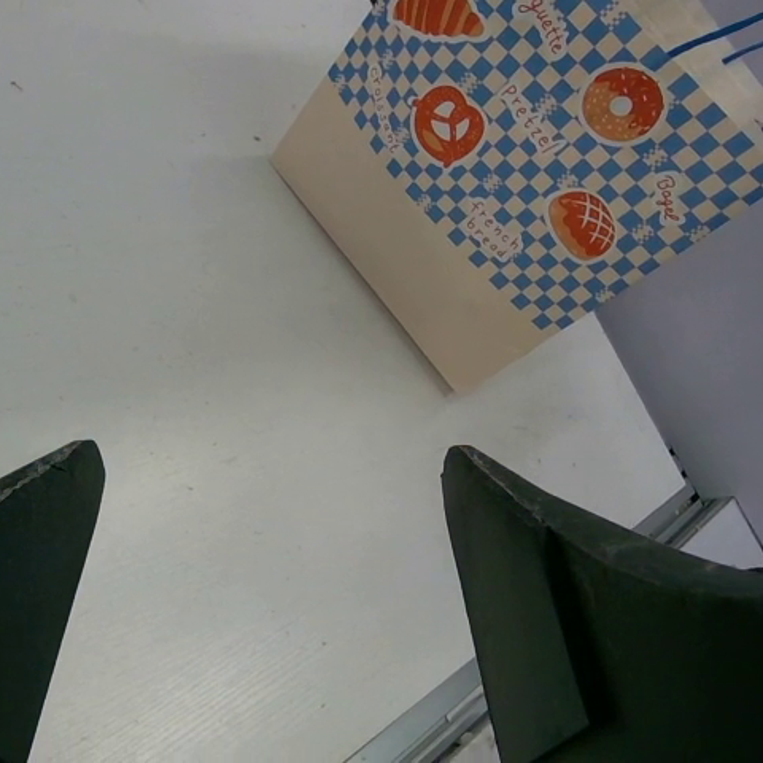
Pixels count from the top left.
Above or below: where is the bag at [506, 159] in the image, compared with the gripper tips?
Above.
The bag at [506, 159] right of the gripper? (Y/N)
Y.
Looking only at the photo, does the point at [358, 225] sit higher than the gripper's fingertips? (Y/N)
Y.
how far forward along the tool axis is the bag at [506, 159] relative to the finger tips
322 millimetres.
